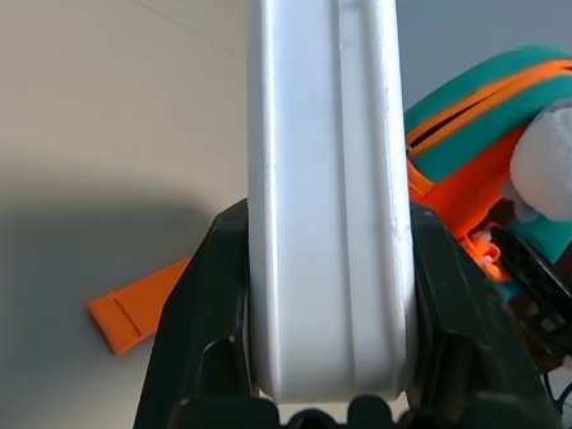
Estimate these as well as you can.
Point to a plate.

No plate in this image

At what distance from the camera does the surface at column 340, row 267 appear in centimeters? Digits only.

8.6

Taking the surface at column 324, row 311 as the closer one, how much farther is the surface at column 558, row 220 in centimeters? Digits only.

29.3

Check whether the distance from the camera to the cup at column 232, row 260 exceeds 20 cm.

No cup visible

Depth to the case at column 324, row 142, please. I need it in centimeters. Digits only.

9.0

